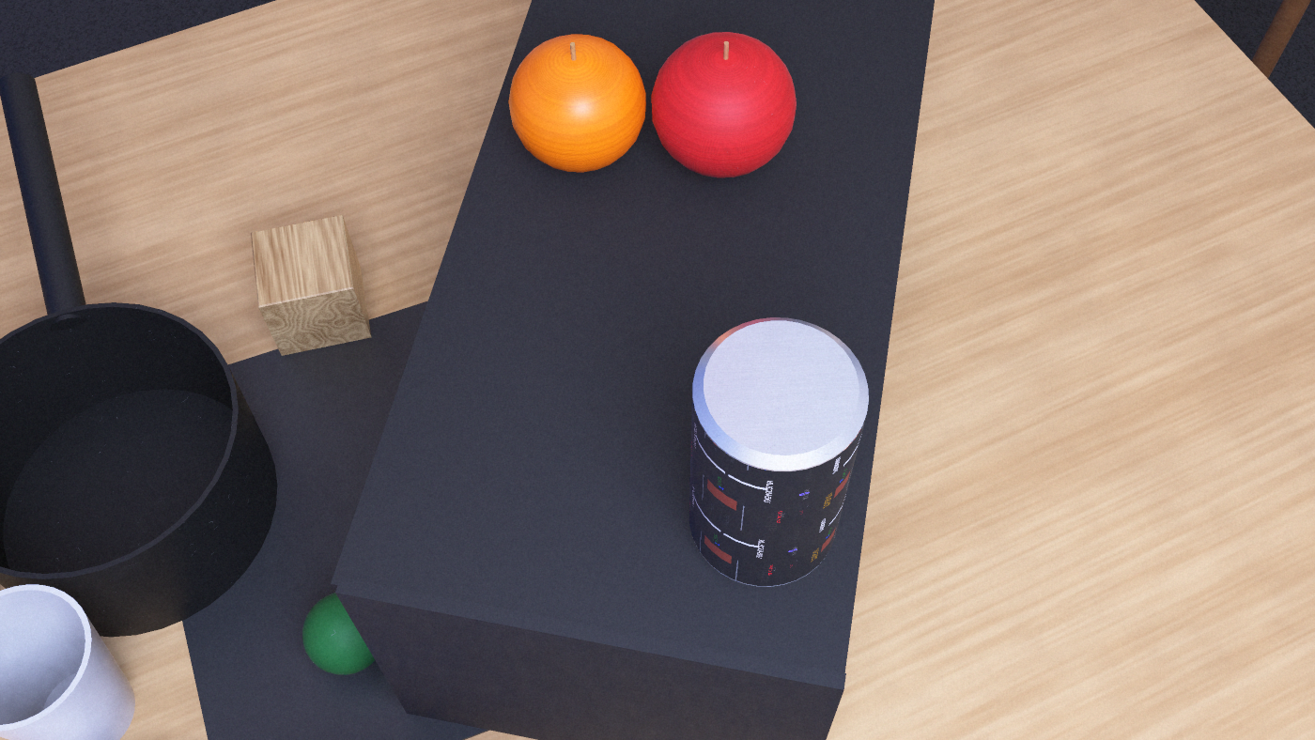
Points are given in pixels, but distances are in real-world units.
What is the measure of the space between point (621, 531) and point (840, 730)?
8.72 inches

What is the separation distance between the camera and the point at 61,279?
2.556 feet

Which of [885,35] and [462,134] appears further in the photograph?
[462,134]

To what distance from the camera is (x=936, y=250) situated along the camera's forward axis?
2.972 feet

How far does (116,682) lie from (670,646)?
0.33 metres

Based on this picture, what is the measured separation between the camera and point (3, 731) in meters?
0.65

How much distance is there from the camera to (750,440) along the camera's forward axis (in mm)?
488

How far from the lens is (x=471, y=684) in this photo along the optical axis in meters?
0.67

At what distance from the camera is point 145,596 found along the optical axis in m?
0.73

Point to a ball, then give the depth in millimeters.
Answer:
(334,639), 724 millimeters

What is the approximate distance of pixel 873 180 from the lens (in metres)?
0.70

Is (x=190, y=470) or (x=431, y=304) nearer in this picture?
(x=431, y=304)

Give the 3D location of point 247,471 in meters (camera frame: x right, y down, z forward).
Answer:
(-0.230, 0.057, 0.754)

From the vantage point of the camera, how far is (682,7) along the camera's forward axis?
768 mm

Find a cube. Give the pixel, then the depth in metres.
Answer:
(310, 285), 0.823 metres

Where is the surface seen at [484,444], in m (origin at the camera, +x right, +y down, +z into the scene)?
(-0.081, 0.035, 0.625)

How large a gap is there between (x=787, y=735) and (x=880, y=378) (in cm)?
17.5

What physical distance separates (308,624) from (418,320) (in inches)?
8.98

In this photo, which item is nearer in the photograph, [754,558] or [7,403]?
[754,558]
